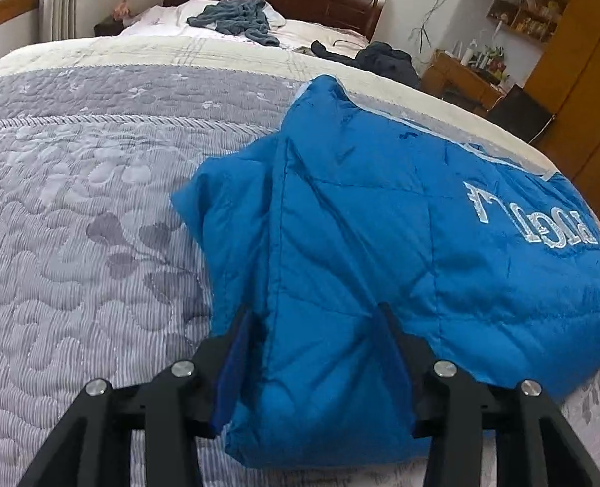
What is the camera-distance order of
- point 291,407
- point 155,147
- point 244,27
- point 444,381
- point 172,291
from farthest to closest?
point 244,27, point 155,147, point 172,291, point 291,407, point 444,381

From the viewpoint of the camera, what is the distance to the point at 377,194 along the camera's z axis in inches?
6.25

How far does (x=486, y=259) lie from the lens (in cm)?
14.7

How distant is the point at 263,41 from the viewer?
1.57m

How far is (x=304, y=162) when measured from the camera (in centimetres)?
15.8

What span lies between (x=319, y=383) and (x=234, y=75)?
36.9cm

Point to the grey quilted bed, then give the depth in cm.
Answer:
[54, 231], 14.2 cm

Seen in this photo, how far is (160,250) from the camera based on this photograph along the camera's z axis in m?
0.16

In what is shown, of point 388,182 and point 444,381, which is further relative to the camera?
point 388,182

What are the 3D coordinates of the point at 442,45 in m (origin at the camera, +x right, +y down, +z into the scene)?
(1.451, -2.051, 2.390)

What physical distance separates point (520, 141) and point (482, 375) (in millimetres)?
804

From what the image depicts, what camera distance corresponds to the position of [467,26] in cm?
219.8

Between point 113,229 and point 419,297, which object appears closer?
point 419,297

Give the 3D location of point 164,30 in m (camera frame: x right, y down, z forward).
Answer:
(-0.841, -1.282, 1.376)

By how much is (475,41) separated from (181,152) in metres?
3.51

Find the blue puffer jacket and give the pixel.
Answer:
(375, 231)

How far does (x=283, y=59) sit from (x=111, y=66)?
0.28m

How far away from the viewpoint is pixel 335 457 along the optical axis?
9.4 cm

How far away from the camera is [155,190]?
189 mm
